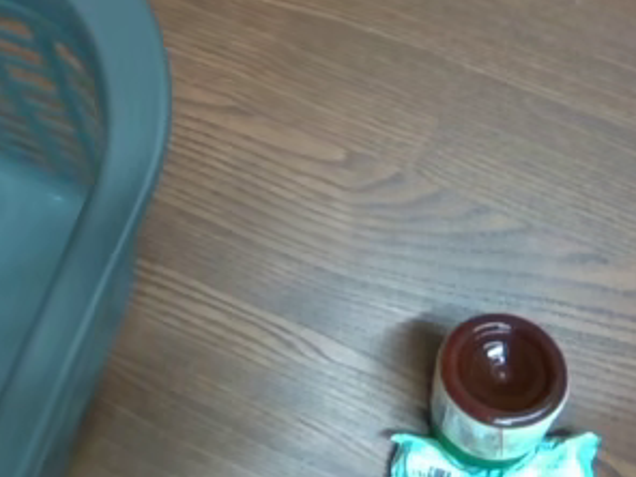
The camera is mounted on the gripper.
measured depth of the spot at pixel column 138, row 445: 437 millimeters
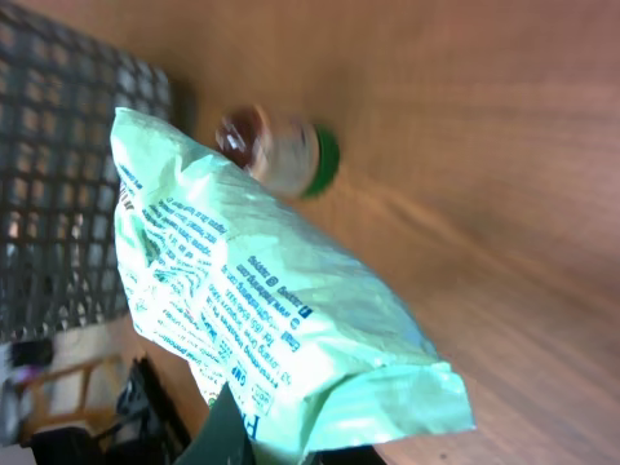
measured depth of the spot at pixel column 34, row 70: 377 millimeters
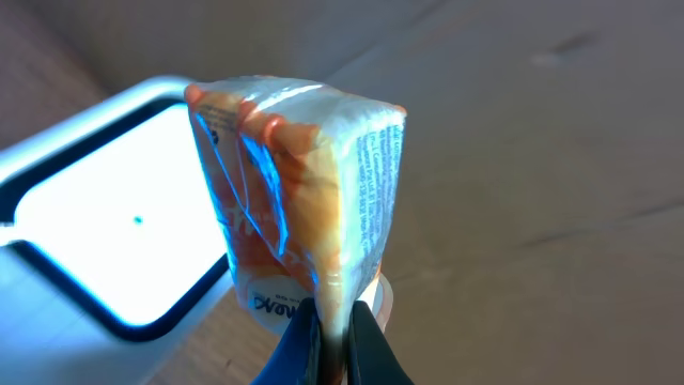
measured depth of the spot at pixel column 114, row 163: 127 millimeters
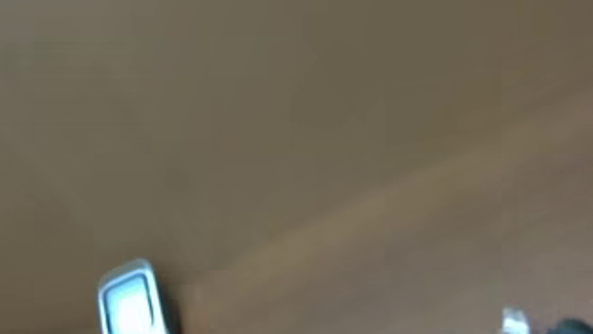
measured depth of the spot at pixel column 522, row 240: 720 millimeters
